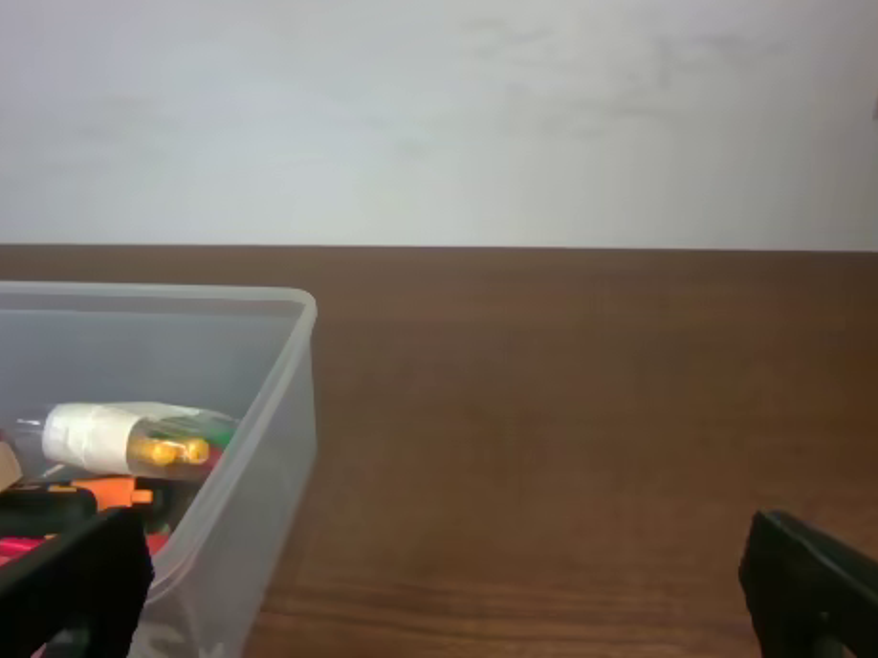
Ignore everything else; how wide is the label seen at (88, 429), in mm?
Maybe 30 mm.
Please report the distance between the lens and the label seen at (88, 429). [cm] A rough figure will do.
About 30 cm from the camera.
